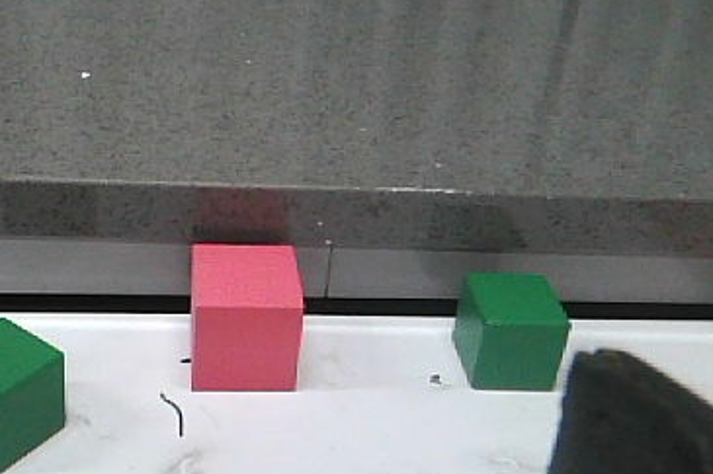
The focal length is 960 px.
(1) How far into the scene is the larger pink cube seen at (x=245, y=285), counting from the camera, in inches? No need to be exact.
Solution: Roughly 21 in.
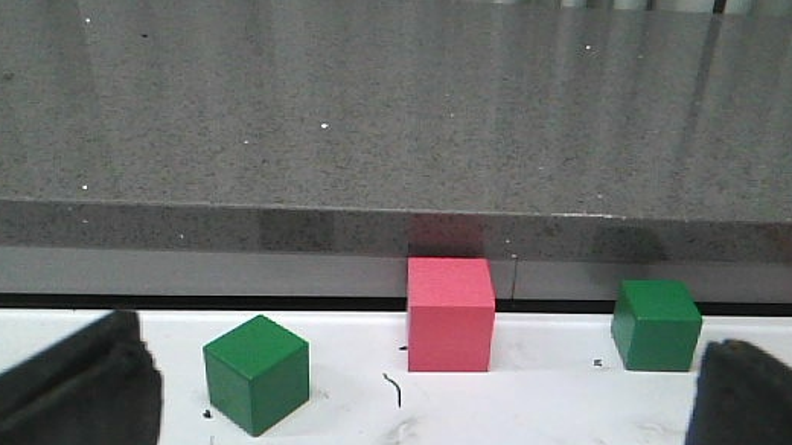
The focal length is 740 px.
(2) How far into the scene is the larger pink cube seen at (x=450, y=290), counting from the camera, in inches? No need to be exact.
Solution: Roughly 21 in.
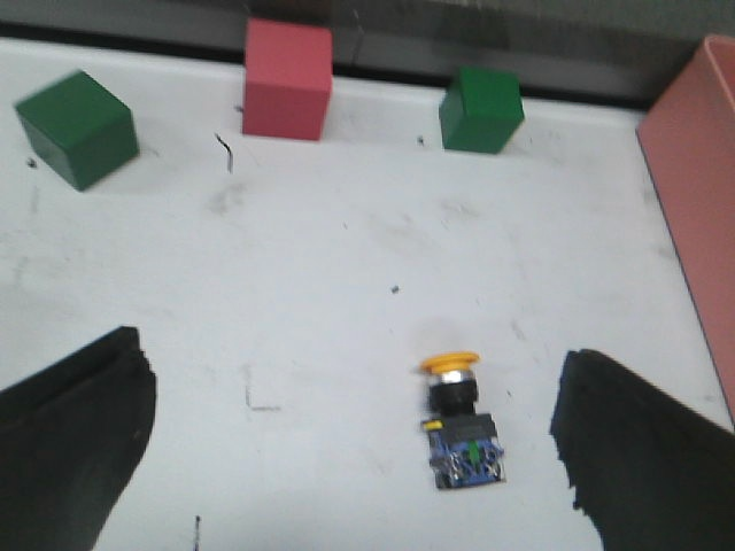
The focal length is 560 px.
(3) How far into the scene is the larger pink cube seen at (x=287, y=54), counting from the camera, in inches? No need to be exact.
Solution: Roughly 15 in.
